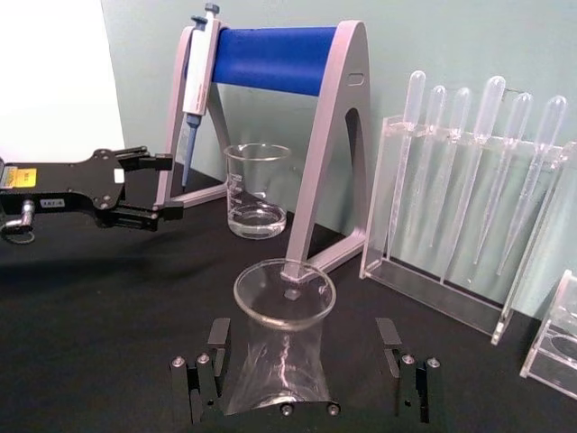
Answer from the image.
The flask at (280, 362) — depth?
15.7cm.
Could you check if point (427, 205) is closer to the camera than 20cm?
No.
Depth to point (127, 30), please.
81.7cm.
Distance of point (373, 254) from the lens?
42.4cm.
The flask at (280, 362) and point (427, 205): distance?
31.4cm.
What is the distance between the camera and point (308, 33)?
36.4cm.
